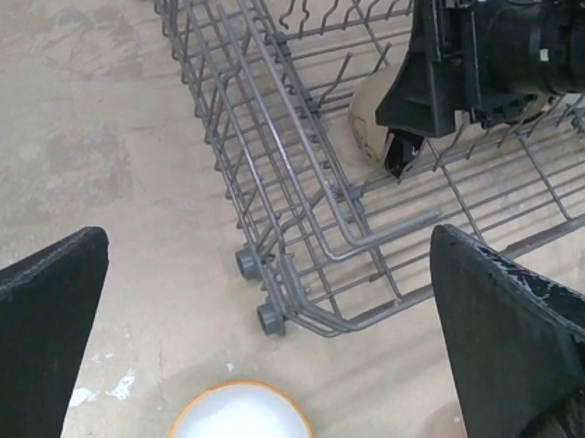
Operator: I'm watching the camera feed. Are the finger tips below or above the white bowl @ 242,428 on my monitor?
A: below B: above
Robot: B
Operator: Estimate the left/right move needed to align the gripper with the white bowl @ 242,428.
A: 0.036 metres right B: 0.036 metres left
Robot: B
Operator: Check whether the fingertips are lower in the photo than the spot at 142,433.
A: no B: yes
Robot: A
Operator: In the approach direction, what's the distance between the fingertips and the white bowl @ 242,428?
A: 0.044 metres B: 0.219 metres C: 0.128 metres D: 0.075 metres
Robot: A
